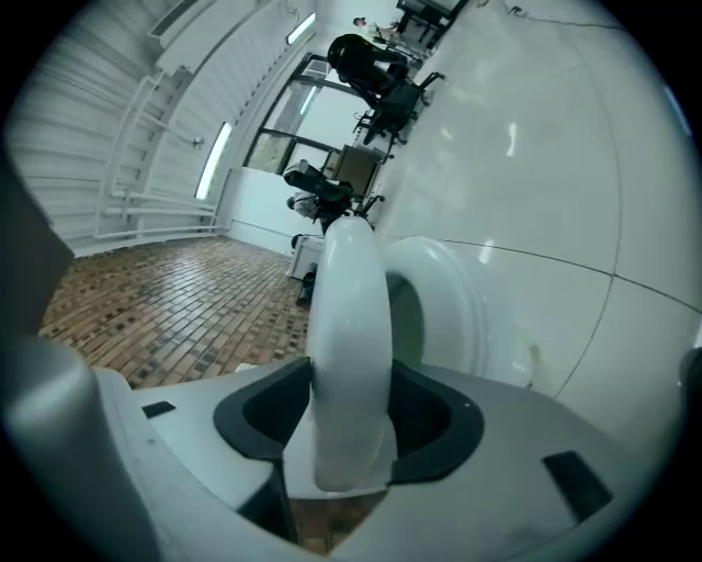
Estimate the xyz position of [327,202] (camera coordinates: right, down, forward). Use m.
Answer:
(-0.217, -0.892, 1.880)

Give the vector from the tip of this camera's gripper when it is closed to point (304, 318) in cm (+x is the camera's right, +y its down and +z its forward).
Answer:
(-30.8, 27.0, 112.0)

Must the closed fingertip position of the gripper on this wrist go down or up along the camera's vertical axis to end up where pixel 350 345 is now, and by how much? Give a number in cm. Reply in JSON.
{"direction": "up", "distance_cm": 1.8}

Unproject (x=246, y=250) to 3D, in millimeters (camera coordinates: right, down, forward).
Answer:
(-1580, -414, 2393)

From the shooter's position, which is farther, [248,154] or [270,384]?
[248,154]

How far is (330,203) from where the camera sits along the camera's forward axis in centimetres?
188.2

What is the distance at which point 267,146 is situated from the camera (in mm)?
2697

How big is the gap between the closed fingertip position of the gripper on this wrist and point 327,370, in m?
0.03

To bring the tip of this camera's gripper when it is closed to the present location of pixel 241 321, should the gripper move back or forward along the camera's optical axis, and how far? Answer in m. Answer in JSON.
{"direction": "forward", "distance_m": 0.800}

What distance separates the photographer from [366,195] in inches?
112.44

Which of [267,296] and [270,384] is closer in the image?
[270,384]

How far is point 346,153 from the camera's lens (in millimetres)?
2573

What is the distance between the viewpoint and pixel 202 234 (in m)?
2.30

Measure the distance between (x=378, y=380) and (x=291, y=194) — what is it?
334.0 cm

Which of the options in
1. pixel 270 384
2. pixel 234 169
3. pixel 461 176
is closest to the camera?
pixel 270 384

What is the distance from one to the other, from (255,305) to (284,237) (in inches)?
86.06

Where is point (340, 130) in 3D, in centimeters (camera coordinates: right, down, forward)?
(-10.1, -306.8, 278.8)

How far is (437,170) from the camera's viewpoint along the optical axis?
0.92 meters

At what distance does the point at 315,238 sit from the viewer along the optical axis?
7.155 ft

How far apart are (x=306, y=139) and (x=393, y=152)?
1.88 m

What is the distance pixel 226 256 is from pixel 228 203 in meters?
1.65

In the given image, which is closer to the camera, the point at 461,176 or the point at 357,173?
the point at 461,176

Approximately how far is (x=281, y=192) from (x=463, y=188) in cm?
301.1

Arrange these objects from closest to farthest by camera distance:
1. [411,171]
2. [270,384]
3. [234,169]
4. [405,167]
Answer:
[270,384] → [411,171] → [405,167] → [234,169]

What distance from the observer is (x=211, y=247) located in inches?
74.76

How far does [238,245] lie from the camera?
2558 mm
